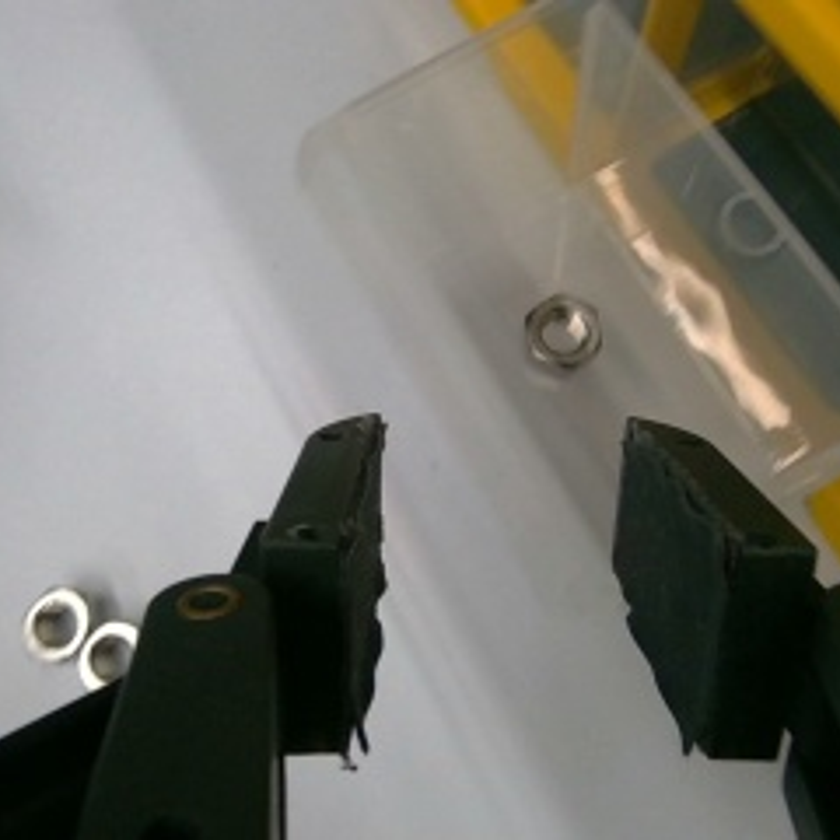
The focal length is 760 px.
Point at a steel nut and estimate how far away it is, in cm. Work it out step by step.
Position in the image: (565, 330)
Edges: (526, 332), (600, 332)
Size in the image = 600 - 526 = 74 px
Physical size ~ 2.4 cm
Depth = focal length * physical size / size in the image = 760 * 2.4 / 74 = 24.6 cm
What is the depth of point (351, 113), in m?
0.17
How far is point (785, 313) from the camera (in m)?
0.17
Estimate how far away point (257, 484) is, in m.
0.25
